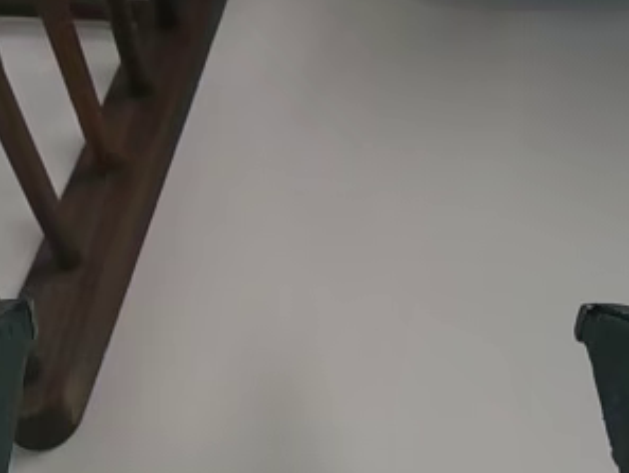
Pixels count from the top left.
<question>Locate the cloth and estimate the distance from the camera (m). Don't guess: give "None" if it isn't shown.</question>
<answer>None</answer>
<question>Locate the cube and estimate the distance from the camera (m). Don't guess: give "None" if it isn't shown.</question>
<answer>None</answer>
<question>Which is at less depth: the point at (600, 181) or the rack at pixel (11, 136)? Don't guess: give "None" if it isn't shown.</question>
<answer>rack at pixel (11, 136)</answer>
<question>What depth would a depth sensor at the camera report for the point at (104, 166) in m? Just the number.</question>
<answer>0.251</answer>
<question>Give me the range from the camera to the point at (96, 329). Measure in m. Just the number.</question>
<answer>0.227</answer>
